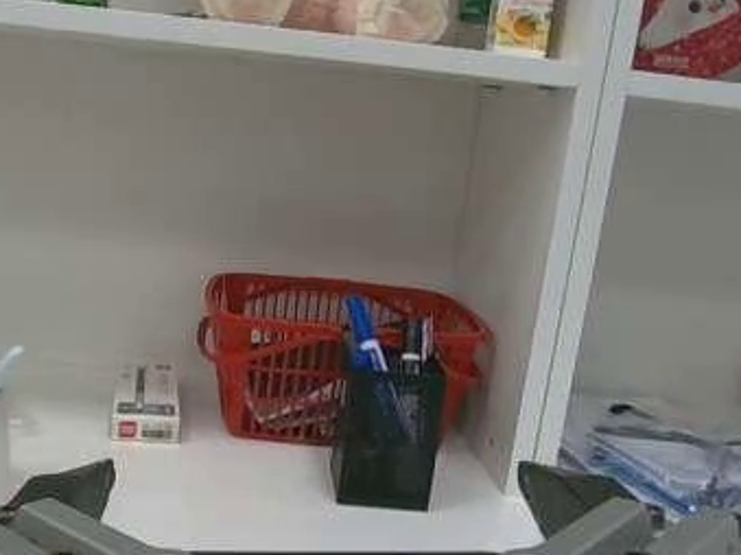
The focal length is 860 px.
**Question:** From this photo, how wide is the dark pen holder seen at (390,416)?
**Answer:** 76 mm

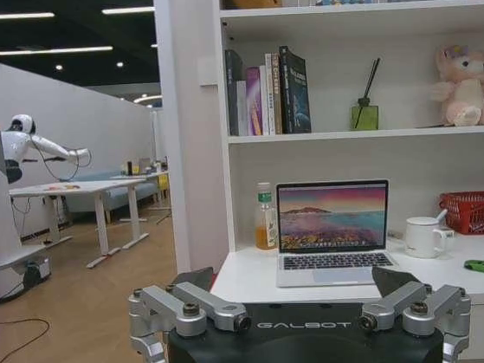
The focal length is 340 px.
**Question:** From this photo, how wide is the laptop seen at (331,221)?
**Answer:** 293 mm

